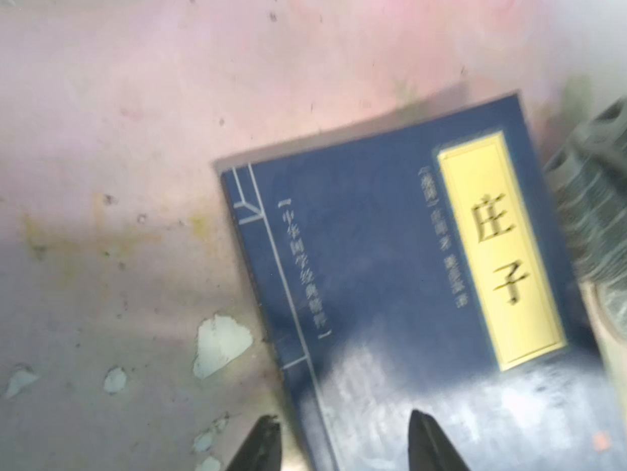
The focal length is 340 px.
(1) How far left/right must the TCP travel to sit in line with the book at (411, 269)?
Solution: right: 1.0 in
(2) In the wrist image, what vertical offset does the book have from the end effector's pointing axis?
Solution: up: 0.6 in
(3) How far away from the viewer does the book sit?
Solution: 5.1 in
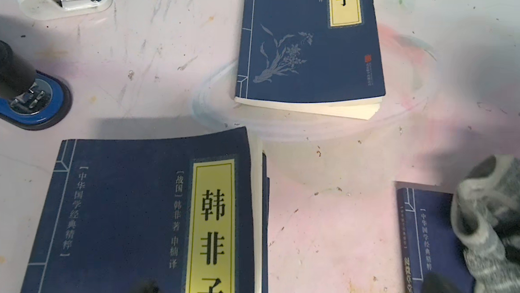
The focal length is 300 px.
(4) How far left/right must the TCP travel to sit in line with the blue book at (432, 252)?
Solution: right: 4.6 in
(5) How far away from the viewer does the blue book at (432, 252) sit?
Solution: 9.8 in
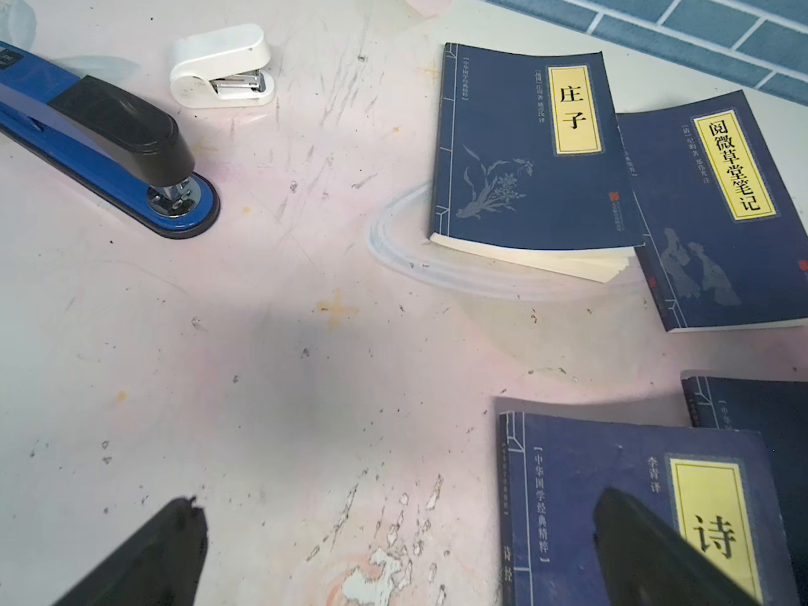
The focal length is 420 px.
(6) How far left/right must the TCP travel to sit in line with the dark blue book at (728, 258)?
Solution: right: 9.5 in
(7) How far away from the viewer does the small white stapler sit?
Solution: 10.1 in
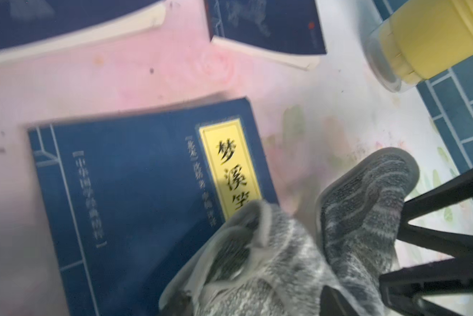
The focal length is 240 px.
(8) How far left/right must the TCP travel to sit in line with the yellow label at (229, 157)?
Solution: left: 0.7 in
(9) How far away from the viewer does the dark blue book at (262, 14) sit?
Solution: 9.5 in
